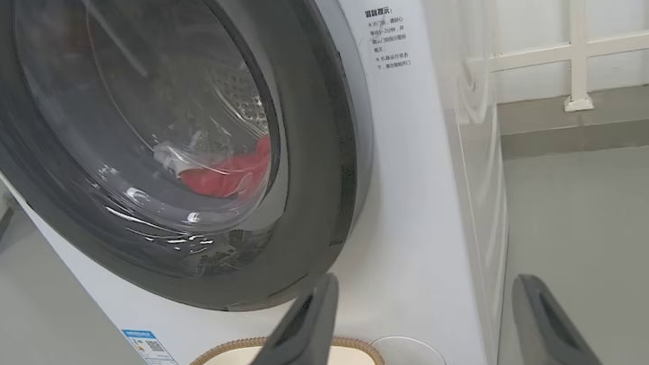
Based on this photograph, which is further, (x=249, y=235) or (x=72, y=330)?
(x=72, y=330)

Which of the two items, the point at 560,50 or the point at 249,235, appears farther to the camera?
the point at 560,50

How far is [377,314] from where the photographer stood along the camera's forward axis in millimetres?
528

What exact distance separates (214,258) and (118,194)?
0.517ft

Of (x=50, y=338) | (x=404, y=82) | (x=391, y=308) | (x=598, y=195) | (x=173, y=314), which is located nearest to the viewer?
(x=404, y=82)

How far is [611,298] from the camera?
2.052 feet

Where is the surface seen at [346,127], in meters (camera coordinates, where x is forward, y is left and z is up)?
(0.367, -0.019, 0.043)

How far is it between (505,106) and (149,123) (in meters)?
1.103

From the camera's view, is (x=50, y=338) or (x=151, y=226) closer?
(x=151, y=226)

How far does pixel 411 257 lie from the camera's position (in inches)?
18.33

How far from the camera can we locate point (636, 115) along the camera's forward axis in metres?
1.035

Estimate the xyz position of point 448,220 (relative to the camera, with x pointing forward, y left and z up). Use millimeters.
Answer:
(426, -123, -37)

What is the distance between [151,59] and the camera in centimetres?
55.3

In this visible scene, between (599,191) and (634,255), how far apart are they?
0.249 m

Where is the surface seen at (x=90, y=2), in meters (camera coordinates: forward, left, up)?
(0.517, 0.230, 0.177)

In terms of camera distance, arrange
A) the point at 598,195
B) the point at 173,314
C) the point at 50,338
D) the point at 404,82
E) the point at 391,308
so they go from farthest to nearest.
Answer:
the point at 50,338 → the point at 598,195 → the point at 173,314 → the point at 391,308 → the point at 404,82

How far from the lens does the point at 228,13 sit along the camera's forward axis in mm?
385

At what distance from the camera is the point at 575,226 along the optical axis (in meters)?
0.824

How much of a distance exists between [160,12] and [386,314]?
404mm

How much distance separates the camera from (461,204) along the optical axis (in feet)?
1.377

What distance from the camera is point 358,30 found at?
1.242 feet

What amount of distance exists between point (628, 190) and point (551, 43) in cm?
52.4

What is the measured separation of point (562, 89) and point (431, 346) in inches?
41.58
